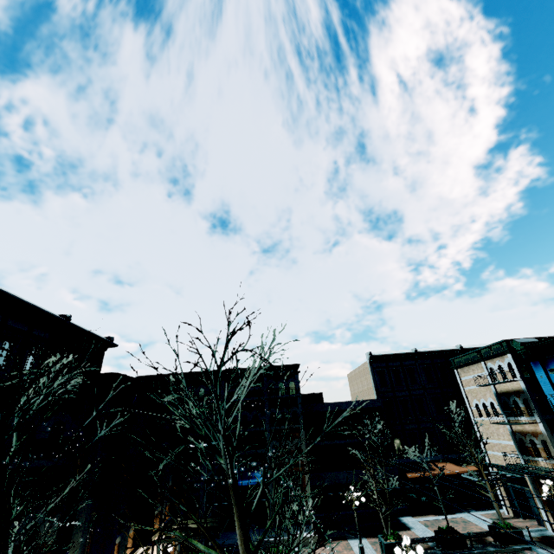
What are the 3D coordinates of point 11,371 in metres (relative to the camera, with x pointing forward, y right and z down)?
(13.90, -13.31, 4.76)

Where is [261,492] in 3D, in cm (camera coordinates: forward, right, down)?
(523, -29, 408)

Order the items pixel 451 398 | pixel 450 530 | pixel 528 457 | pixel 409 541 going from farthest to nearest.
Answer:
pixel 451 398, pixel 528 457, pixel 450 530, pixel 409 541

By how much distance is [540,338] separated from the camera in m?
20.6

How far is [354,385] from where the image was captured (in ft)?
130

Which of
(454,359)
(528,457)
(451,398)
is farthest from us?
(451,398)

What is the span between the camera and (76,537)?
8.36m

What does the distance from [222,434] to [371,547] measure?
20616 millimetres

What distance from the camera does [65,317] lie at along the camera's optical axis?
16.9 meters

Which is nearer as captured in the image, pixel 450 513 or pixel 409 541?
pixel 409 541

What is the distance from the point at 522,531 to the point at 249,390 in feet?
66.8

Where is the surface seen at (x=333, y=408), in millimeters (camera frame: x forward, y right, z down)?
(27094, 5546, 12827)

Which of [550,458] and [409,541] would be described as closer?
[409,541]

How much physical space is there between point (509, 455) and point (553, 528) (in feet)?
13.6

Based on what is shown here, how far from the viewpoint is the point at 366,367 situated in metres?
33.8

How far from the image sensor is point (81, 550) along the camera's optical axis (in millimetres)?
8352

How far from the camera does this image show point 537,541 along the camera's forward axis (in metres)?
17.1

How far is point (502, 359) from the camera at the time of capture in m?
21.3

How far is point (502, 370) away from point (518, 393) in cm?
189

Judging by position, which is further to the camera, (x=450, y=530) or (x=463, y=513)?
(x=463, y=513)

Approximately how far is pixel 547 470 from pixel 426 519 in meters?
9.81

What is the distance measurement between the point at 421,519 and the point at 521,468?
28.9 ft

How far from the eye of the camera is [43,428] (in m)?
9.84
